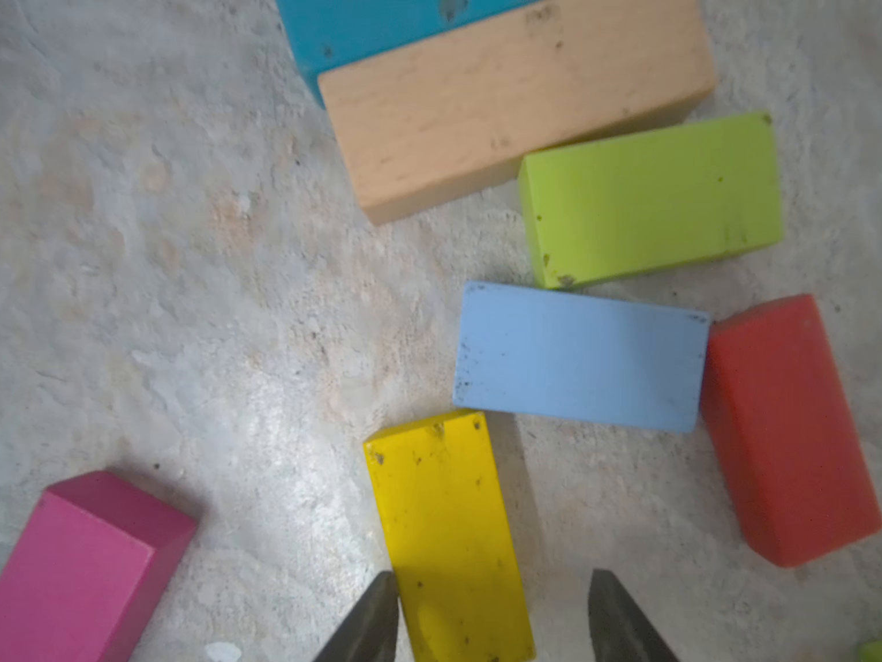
- Imagine someone sliding the plain wood block at (564, 70) over to the red block at (775, 412). Right or left, in the image?
- Right.
- Which horizontal direction does the light blue block at (560, 354) take toward the pink block at (99, 549) in this image, right or left?
- Left.
- Based on this camera view, which vertical direction (up or down) moves the gripper away from the red block at (775, 412)?
- Down.
- To line up with the lime-green block at (664, 198), should the gripper sidestep left or right?
- Right.
- To land on the light blue block at (560, 354), should the lime-green block at (664, 198) move up or down on screen?
- Down.
